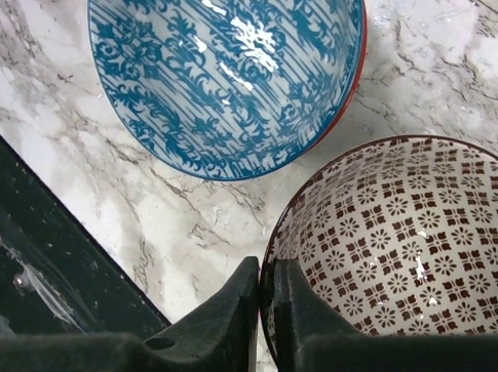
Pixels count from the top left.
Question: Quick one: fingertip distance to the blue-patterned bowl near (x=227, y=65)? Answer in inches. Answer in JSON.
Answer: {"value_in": 4.4}

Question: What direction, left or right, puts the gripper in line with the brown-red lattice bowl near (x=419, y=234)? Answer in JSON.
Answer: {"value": "right"}

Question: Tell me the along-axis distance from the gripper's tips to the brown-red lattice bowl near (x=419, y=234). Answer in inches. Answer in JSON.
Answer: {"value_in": 1.2}

